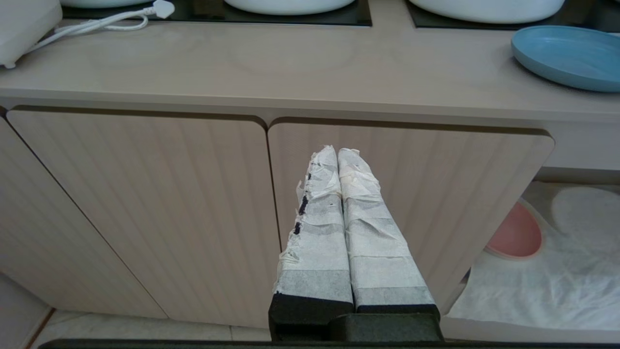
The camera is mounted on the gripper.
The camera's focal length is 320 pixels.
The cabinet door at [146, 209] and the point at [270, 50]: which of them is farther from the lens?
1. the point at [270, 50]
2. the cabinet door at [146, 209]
2
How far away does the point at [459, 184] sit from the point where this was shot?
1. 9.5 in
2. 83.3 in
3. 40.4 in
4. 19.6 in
4
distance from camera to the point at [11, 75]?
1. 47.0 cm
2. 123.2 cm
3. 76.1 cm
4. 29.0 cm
1
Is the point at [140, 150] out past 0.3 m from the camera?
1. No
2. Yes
2
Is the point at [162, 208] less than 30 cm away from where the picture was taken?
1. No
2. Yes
1
